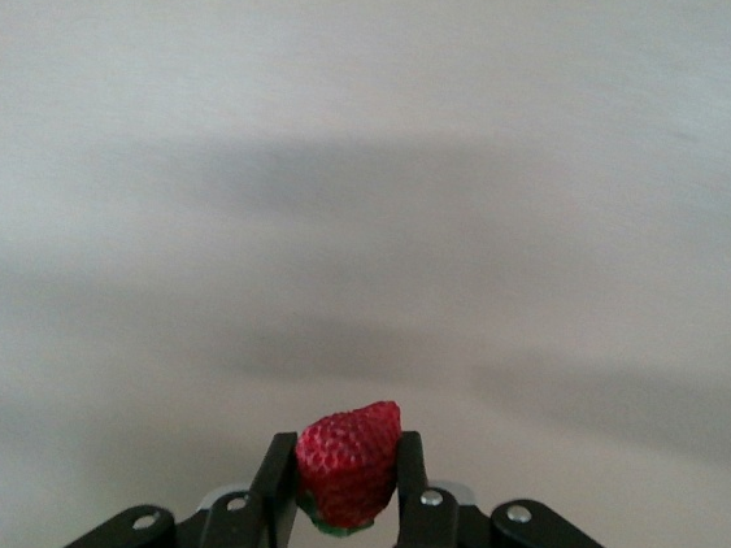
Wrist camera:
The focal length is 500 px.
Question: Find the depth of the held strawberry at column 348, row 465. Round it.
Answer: Roughly 13 cm from the viewpoint.

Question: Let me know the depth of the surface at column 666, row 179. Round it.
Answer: 19 cm from the camera.

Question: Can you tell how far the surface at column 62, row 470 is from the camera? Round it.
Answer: 35 cm, roughly.

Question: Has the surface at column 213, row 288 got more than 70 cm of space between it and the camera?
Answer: nope

